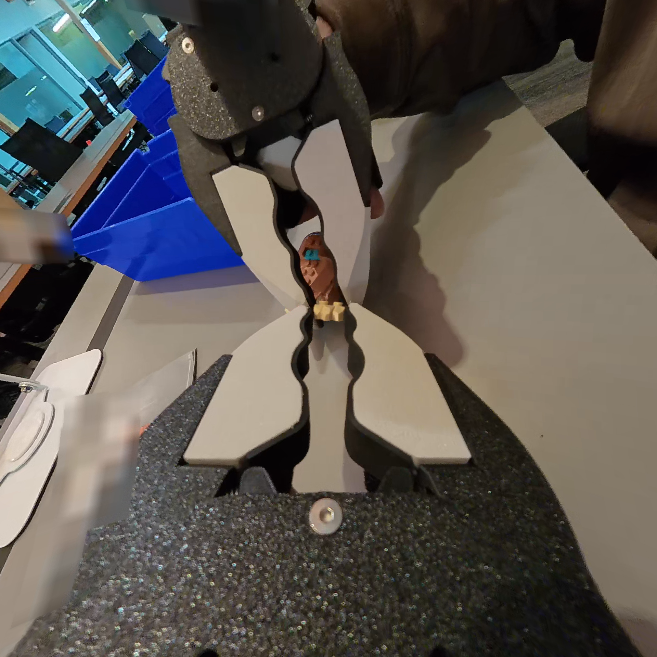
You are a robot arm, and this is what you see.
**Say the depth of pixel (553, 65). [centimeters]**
Its depth is about 138.3 centimeters.

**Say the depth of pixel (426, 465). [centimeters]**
Its depth is about 6.2 centimeters.

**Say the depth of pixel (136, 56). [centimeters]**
Its depth is about 348.5 centimeters.

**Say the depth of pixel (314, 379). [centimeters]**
Its depth is about 22.3 centimeters.

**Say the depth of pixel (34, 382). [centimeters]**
Its depth is about 39.3 centimeters.

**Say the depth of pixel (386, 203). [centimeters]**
Its depth is about 28.5 centimeters.

